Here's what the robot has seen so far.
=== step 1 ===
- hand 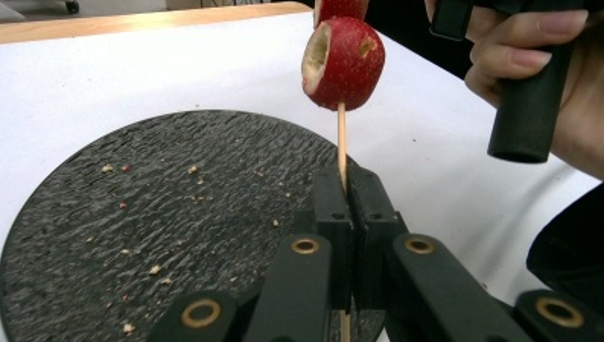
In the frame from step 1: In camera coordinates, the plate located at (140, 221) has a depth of 19 cm.
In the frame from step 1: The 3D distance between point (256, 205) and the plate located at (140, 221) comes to 7 cm.
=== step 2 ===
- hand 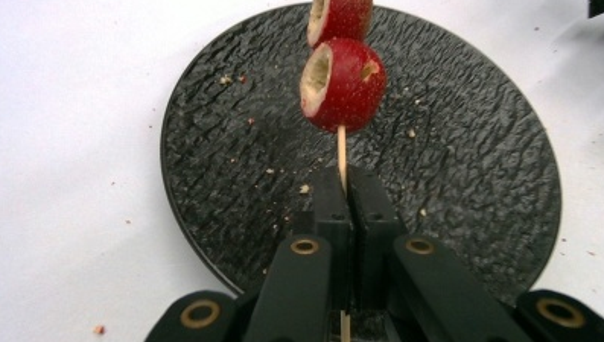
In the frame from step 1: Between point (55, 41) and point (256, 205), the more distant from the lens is point (55, 41).
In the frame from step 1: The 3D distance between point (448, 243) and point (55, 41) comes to 41 cm.
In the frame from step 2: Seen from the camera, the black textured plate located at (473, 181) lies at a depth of 18 cm.
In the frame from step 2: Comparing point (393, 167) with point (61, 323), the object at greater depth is point (393, 167).
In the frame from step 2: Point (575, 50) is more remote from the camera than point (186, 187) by 11 cm.
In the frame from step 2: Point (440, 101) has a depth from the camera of 20 cm.
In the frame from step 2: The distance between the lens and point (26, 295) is 14 cm.
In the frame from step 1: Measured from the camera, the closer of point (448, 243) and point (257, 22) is point (448, 243).
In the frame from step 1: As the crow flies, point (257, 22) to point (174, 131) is 29 cm.
